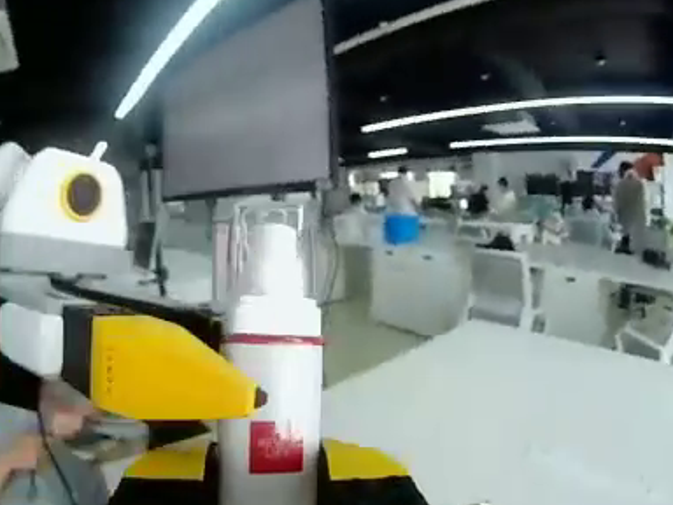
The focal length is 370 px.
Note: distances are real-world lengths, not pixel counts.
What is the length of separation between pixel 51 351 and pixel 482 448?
2.160 ft

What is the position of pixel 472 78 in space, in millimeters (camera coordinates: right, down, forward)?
(1612, -1973, 3726)

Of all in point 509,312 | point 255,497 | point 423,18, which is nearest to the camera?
point 255,497

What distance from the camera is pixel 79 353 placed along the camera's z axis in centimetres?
8.9

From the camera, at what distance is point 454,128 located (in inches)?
204.97

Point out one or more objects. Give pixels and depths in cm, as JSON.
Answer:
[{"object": "white pump bottle", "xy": [270, 419], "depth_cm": 9.0}]

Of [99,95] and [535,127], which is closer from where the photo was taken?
[99,95]

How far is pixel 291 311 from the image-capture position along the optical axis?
3.92 inches

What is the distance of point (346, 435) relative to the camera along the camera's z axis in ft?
2.030

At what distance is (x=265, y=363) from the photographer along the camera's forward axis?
94 millimetres

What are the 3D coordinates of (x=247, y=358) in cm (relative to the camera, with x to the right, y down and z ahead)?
(-2.3, 2.8, 9.4)

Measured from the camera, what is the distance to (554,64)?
10.090 ft

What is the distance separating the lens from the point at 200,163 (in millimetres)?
789

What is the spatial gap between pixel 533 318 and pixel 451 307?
2.636 feet

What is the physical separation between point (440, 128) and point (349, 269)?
2.826 metres

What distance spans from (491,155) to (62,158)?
5756 mm

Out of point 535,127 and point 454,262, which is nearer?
point 454,262

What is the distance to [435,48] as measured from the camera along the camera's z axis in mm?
3212
